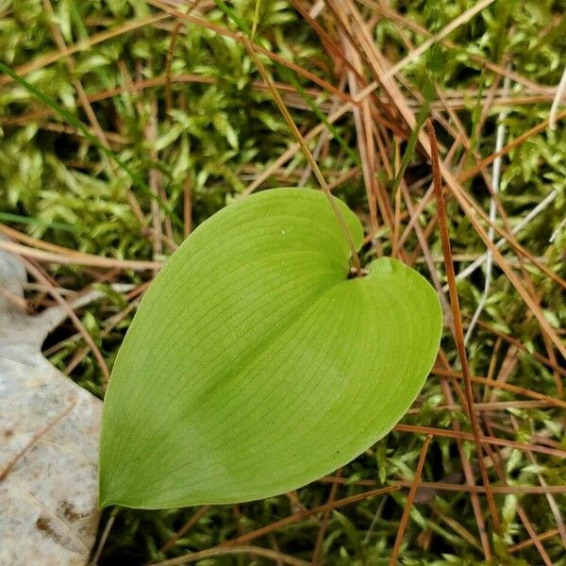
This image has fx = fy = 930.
the green leaf seen at x=261, y=358 width: 4.7 cm
the green leaf seen at x=261, y=358 z distance from camera: 16.1 cm
